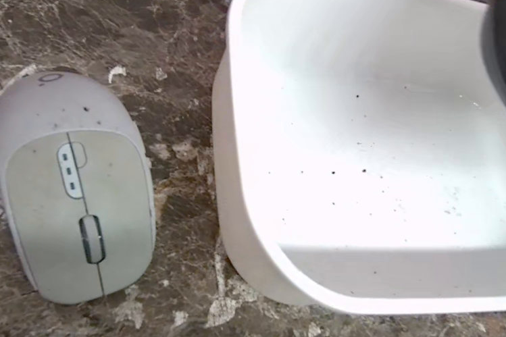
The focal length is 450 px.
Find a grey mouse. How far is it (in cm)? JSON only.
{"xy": [73, 173], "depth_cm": 18.6}
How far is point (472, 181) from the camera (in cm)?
31.1
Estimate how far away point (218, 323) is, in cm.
22.5
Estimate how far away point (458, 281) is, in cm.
27.6
